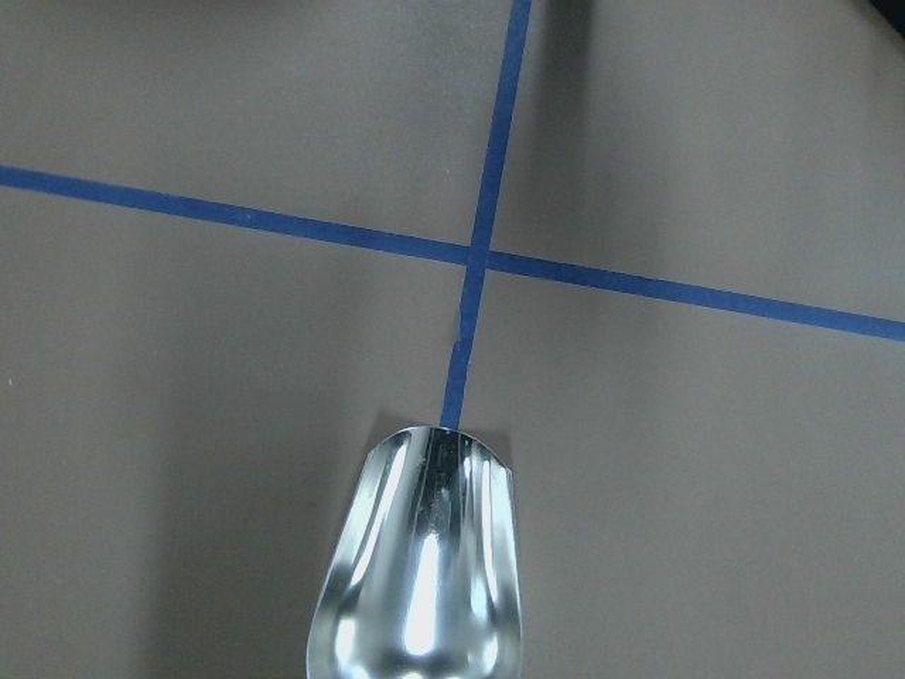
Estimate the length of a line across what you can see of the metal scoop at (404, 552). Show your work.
Physical size ≈ 8.7 cm
Edges: (335, 552), (515, 552)
Size in the image = 515 − 335 = 180 px
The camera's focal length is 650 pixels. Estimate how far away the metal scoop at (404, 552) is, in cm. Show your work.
Distance = focal length × physical size ÷ size in the image = 650 × 8.7 ÷ 180 = 31.4 cm
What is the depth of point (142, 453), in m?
0.328
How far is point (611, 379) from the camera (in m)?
0.340
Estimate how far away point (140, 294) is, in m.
0.329
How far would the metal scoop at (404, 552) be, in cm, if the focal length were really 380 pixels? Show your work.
Distance = focal length × physical size ÷ size in the image = 380 × 8.7 ÷ 180 = 18.4 cm
